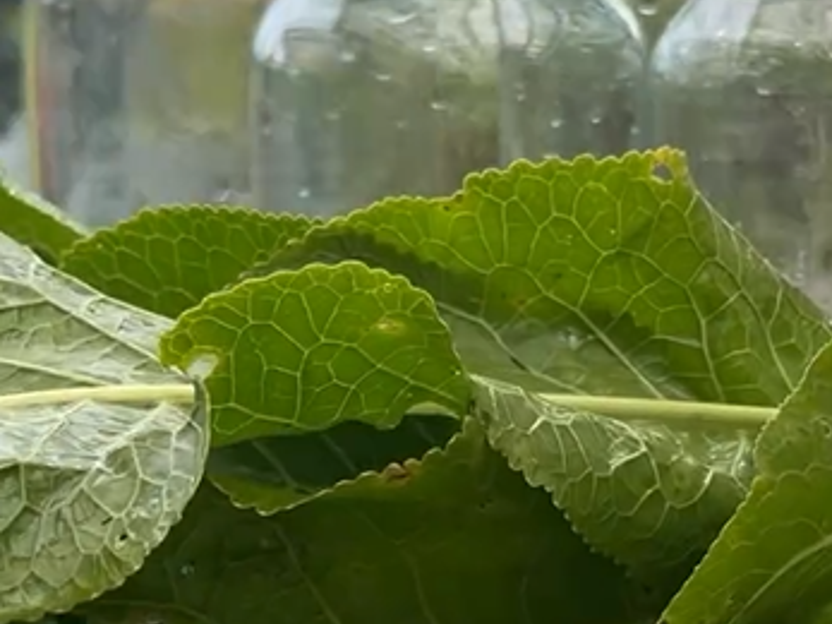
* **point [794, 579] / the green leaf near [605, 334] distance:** 77 millimetres
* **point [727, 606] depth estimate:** 693 millimetres
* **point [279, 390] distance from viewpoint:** 689 millimetres
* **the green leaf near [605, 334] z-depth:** 734 millimetres
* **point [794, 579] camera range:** 701 millimetres
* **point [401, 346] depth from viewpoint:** 689 millimetres
